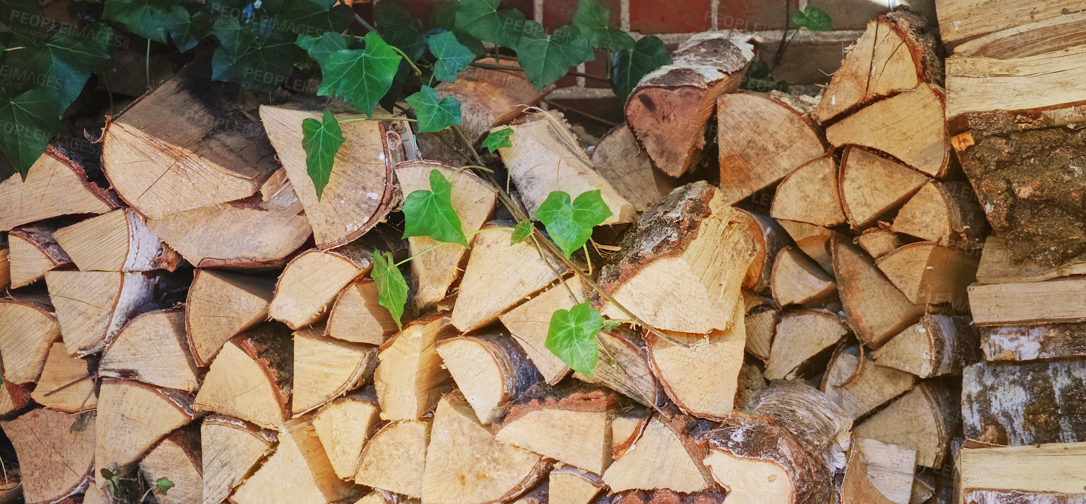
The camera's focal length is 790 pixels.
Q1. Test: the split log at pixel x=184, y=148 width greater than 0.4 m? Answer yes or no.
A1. no

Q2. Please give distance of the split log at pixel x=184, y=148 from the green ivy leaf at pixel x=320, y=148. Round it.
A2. 0.17 m

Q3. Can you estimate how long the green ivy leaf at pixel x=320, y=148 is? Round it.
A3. 0.08 m

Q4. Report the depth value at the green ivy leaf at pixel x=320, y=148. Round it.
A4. 0.70 m

